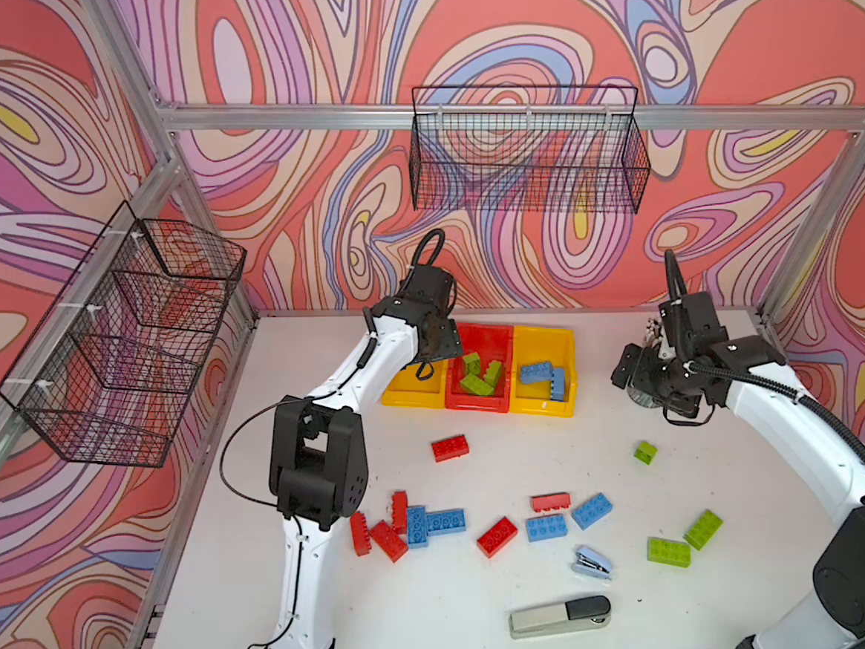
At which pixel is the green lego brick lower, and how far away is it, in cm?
(674, 554), 86.7 cm
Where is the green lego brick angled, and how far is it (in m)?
(707, 526), 0.895 m
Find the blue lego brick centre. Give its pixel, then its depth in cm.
(547, 526), 90.2 cm
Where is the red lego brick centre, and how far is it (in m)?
(501, 533), 0.893 m
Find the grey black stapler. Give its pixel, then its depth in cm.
(592, 611), 78.0 cm
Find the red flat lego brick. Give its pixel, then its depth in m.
(546, 502), 0.925 m
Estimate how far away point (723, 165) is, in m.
1.038
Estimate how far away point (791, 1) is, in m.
0.824
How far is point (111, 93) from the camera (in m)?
0.839
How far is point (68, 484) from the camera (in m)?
0.739
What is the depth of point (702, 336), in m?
0.672
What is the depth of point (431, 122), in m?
0.915
